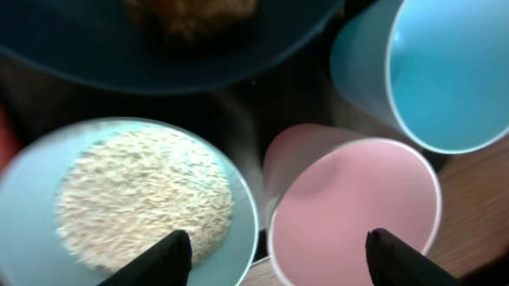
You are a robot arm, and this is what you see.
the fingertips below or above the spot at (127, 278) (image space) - Above.
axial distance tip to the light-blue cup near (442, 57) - 9 centimetres.
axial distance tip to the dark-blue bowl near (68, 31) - 7 centimetres.
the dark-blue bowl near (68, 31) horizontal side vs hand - Left.
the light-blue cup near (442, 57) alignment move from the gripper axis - Right: 9 centimetres; up: 5 centimetres.
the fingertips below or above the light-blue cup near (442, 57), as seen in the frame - Below.
